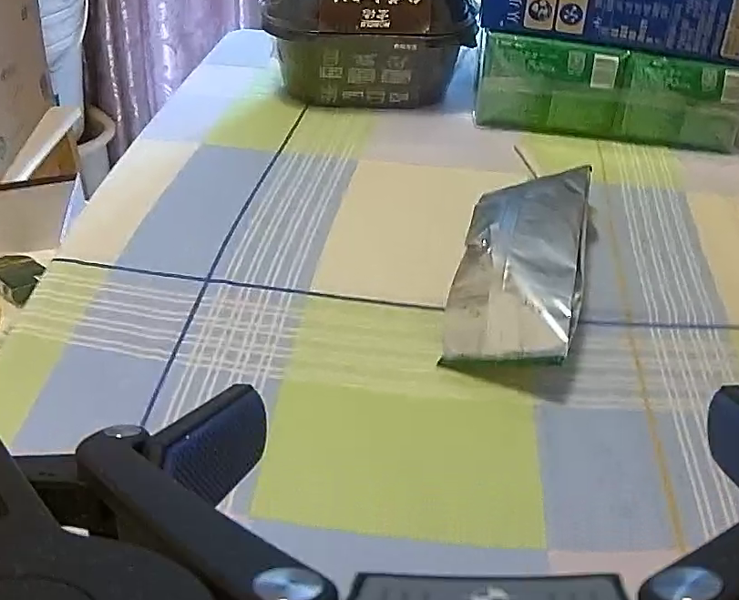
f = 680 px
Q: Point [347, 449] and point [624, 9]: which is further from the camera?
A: point [624, 9]
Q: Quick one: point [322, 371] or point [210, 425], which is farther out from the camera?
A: point [322, 371]
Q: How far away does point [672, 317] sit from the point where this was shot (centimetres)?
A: 43.7
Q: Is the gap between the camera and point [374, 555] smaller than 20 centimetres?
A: No.
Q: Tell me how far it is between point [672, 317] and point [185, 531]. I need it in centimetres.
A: 42.9
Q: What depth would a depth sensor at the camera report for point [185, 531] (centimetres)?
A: 7.6
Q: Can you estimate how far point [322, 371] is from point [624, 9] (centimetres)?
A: 40.9
